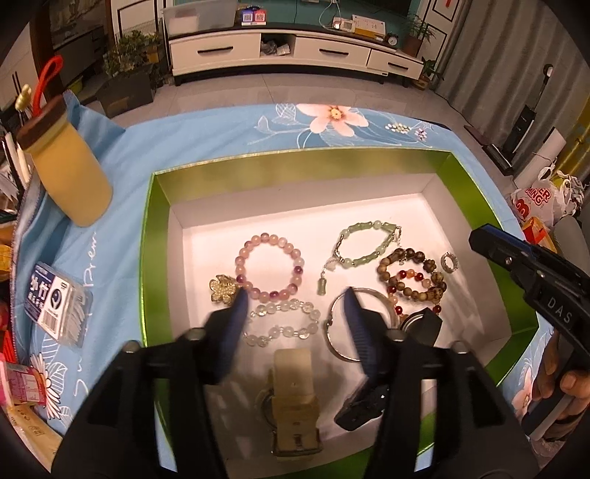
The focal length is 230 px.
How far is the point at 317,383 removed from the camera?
138 mm

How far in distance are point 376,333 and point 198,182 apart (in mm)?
140

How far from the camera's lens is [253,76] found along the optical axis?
1302 millimetres

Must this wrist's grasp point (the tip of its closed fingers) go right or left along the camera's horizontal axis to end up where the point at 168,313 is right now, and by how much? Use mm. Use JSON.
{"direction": "left", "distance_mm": 75}

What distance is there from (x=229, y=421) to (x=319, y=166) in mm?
202

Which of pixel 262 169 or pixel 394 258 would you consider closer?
pixel 262 169

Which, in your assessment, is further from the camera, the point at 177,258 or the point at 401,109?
the point at 401,109

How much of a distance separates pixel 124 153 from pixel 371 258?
327mm

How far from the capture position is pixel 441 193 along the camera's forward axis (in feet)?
0.698

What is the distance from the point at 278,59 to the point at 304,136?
1.443 metres

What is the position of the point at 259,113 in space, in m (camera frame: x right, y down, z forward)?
(-0.051, -0.172, 0.288)

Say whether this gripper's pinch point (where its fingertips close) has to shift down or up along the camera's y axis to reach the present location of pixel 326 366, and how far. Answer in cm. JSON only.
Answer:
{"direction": "down", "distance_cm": 6.3}

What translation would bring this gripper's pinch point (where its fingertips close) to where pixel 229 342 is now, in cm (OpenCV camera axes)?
(-2.7, 1.1, -4.6)

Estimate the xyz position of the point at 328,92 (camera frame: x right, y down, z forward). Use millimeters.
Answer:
(222, -946, 1298)

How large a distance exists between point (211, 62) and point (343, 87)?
0.948 metres

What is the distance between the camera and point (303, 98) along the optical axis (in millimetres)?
1209

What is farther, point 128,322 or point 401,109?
point 401,109

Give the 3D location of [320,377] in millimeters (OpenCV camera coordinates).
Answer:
(18, 105, 140)

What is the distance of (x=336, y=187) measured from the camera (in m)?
0.194

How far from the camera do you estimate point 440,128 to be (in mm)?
370

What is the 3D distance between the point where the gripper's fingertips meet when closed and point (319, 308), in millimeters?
47

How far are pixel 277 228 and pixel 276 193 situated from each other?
0.033 metres

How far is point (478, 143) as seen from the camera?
138.1 centimetres

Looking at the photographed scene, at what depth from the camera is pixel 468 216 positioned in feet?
0.593

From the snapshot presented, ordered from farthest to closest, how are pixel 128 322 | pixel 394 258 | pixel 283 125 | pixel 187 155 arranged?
pixel 283 125 > pixel 187 155 > pixel 394 258 > pixel 128 322

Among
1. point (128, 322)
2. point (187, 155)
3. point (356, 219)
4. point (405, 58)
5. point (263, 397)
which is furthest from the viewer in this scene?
point (405, 58)

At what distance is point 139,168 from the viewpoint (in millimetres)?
217
